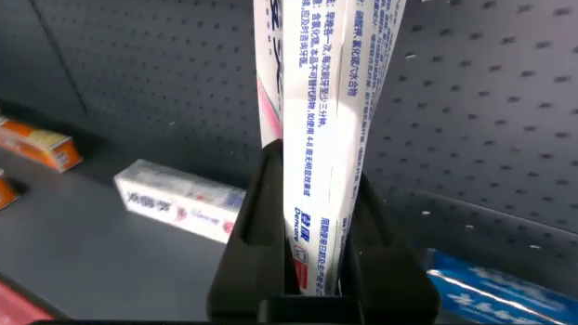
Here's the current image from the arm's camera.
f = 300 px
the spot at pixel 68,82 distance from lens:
0.58 meters
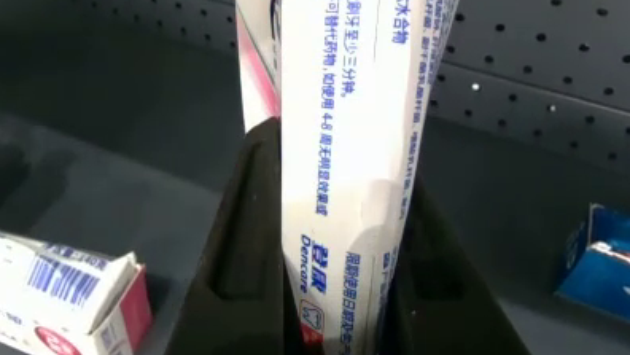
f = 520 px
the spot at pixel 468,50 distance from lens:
0.37 meters
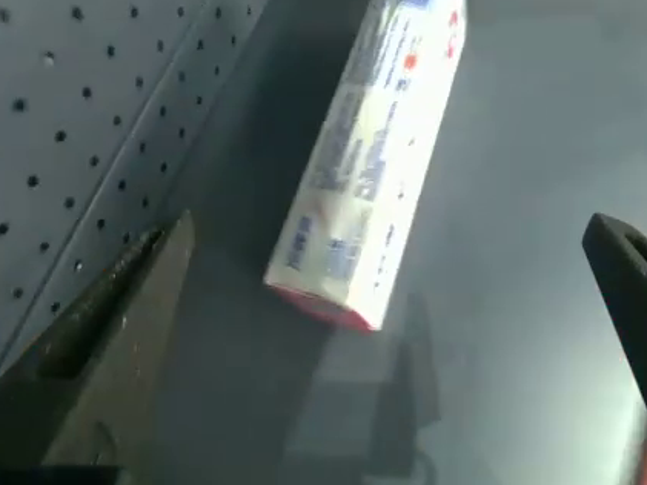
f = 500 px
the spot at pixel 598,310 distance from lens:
0.23 meters
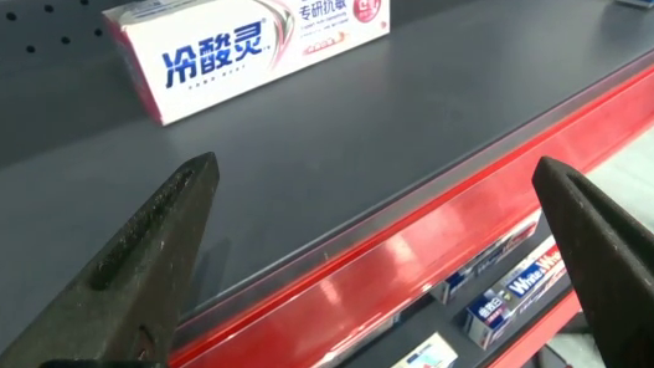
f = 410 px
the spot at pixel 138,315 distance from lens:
0.08 meters
